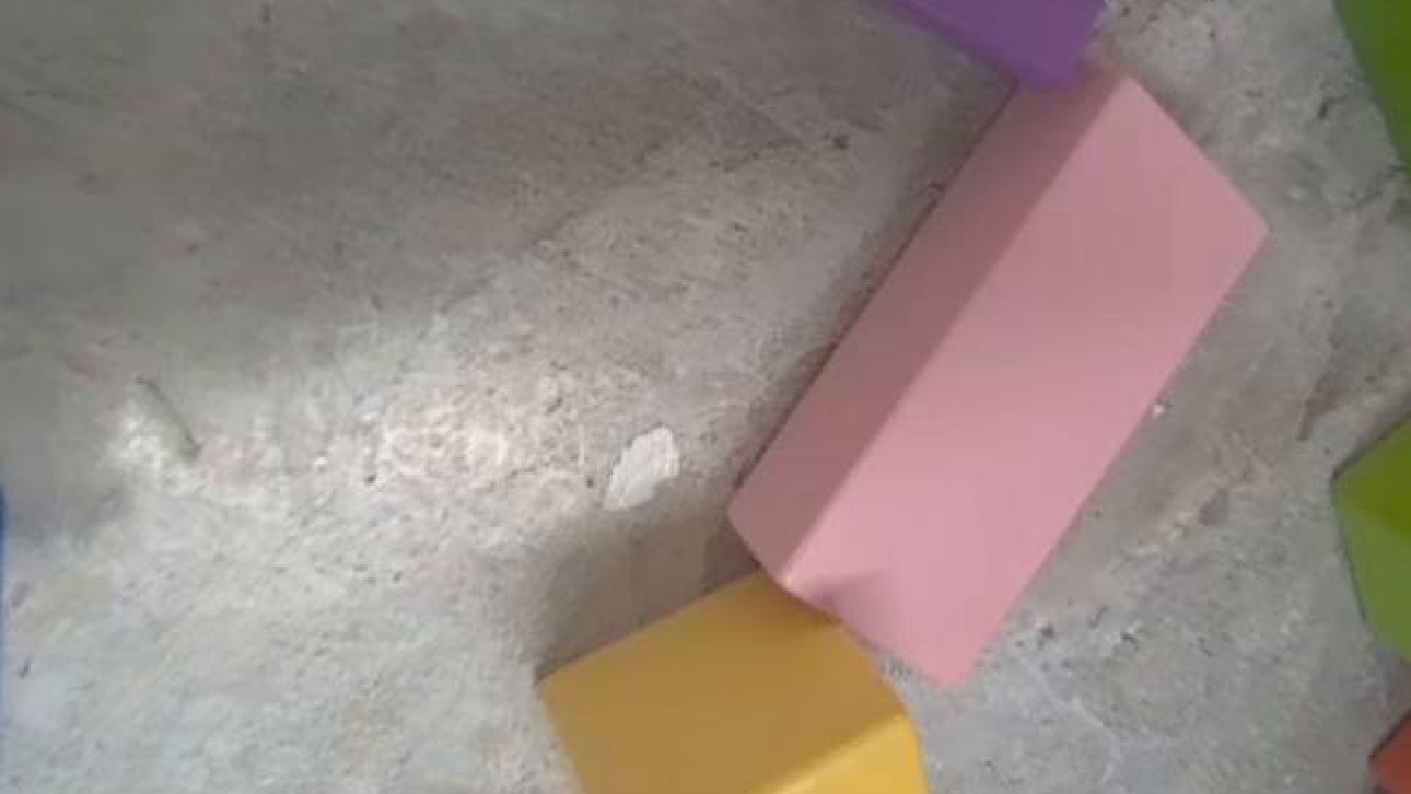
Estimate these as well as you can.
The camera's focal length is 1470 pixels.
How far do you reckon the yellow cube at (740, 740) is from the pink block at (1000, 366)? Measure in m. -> roughly 0.042 m
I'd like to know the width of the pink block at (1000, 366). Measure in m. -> roughly 0.031 m
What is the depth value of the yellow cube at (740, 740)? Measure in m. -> roughly 0.137 m
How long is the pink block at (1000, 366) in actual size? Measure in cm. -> roughly 5.7 cm
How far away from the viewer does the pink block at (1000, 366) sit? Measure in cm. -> roughly 14.8 cm
